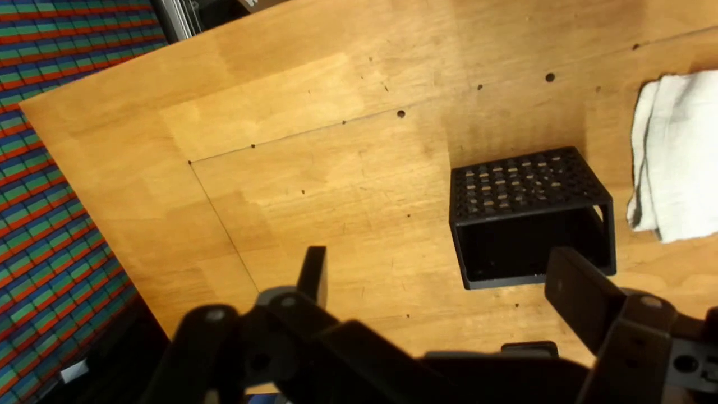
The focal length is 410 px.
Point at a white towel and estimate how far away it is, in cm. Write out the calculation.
Position in the image: (674, 133)
Edges: (672, 75), (672, 240)
Apparent size = 240 - 75 = 165 px
Physical size ≈ 17.4 cm
Distance = focal length × physical size / apparent size = 410 × 17.4 / 165 = 43.2 cm
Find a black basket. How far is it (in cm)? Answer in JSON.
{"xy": [532, 201], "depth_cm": 36.9}
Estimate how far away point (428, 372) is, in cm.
7.9
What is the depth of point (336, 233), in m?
0.57
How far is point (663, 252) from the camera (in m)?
0.49
